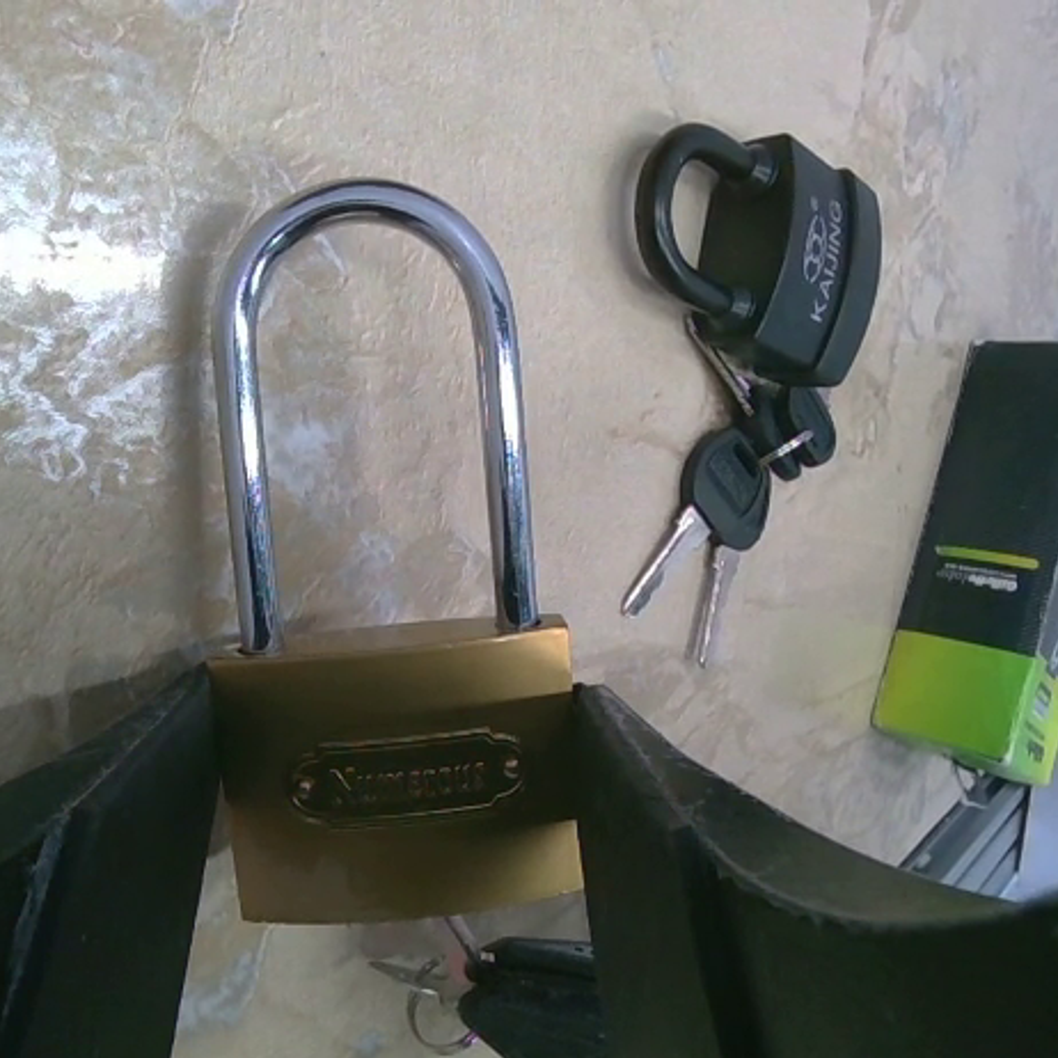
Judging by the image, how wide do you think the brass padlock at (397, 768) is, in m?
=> I'd estimate 0.046 m.
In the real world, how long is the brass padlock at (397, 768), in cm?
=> 11.4 cm.
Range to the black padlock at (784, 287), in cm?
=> The camera is 22.2 cm from the black padlock at (784, 287).
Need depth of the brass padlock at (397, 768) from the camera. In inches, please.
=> 5.4 in.
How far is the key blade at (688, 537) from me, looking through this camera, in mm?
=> The depth is 247 mm.
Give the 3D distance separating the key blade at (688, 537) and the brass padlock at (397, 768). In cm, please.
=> Around 13.8 cm.
